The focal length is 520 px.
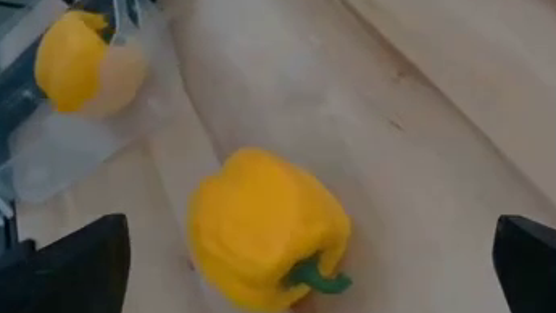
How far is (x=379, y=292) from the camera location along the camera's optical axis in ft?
0.87

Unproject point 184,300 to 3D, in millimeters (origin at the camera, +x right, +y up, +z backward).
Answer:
(-58, -89, -326)

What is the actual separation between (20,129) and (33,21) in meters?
0.11

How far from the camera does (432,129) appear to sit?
0.948ft

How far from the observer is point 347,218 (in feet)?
0.88

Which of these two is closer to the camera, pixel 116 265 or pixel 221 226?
pixel 116 265

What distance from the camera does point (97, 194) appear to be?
41.6cm

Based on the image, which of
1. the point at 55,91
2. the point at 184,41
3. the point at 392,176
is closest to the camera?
the point at 392,176

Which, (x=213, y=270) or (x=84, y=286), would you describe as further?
(x=213, y=270)

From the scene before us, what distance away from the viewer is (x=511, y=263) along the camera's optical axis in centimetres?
10.3

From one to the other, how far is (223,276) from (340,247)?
6.0 centimetres

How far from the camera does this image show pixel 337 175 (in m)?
0.31

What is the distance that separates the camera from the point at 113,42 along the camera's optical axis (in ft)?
1.27

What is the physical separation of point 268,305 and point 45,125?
0.34m

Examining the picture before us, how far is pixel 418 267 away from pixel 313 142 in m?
0.10

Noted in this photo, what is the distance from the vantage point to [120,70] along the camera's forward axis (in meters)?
0.40

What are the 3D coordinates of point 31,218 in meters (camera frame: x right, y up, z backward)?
(-0.214, -0.054, -0.450)
